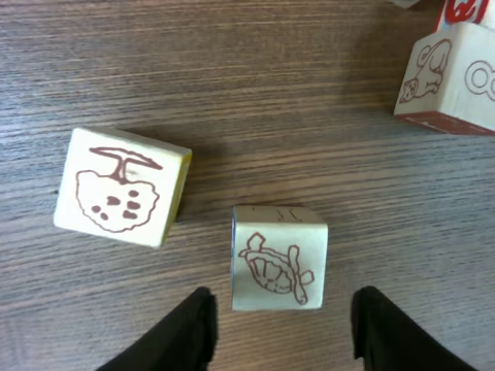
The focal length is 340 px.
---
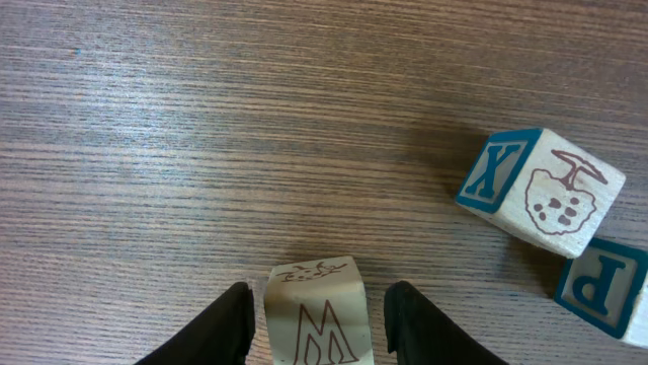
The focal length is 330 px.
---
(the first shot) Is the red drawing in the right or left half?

left

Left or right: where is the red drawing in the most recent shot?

right

